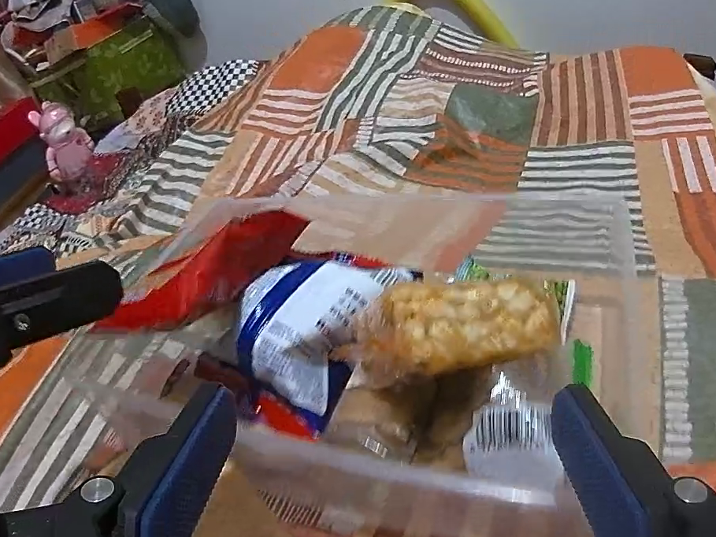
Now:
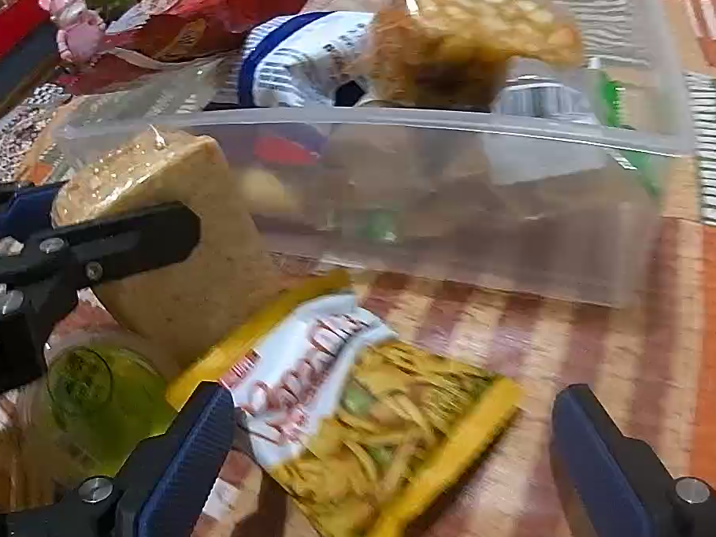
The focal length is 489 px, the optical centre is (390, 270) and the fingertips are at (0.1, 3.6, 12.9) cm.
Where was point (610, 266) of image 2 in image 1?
[571, 529]
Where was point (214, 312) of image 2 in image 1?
out of view
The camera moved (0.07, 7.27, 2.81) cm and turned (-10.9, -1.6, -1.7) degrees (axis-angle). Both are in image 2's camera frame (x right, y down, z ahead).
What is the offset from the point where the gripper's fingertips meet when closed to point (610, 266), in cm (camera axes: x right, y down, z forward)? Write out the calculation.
Same point in image 1: (571, 529)
Lens distortion: too large to triangulate
Depth by eye ≈ 13.8 cm
Right of the camera ≈ 6.7 cm
Down from the camera ≈ -0.1 cm
From the fingertips = (right, down, depth) - fingertips = (6.7, -0.1, 13.8) - (0.1, 3.6, 12.9) = (6.6, -3.7, 0.9) cm
Between the fingers? no
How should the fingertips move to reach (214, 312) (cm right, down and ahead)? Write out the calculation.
Same point in image 1: out of view, so can't triangulate
Depth by eye ≈ 15.2 cm
Right of the camera ≈ -5.7 cm
Down from the camera ≈ 1.4 cm
From the fingertips = (right, down, depth) - fingertips = (-5.7, 1.4, 15.2) - (0.1, 3.6, 12.9) = (-5.8, -2.2, 2.3) cm
Between the fingers? no
